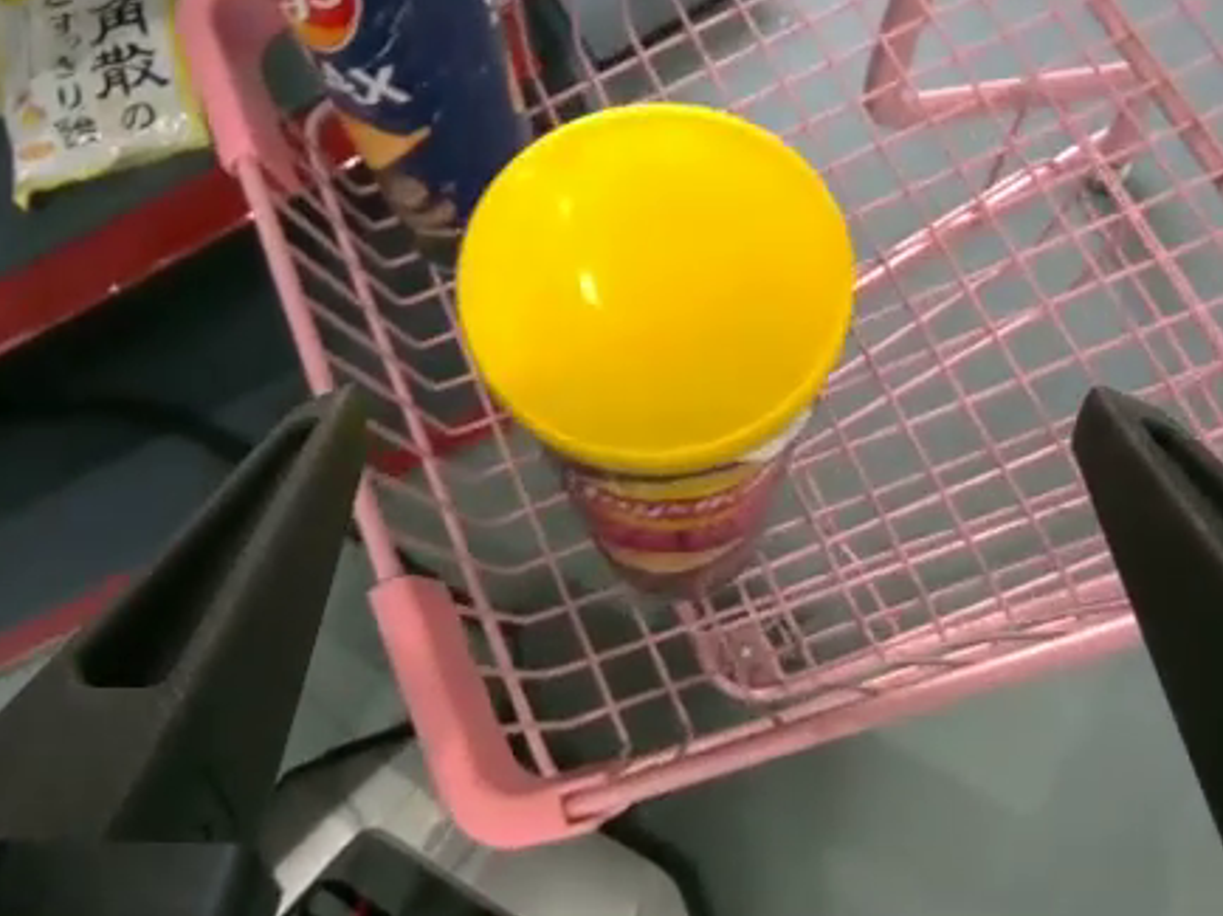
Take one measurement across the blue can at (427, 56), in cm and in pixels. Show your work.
Physical span ≈ 5.6 cm
Edge pixels: (336, 106), (492, 21)
Span in the image = √((492 − 336)² + (106 − 21)²) = 178 px
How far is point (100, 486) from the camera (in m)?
0.996
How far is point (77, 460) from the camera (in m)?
1.005
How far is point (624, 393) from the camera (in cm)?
15.3
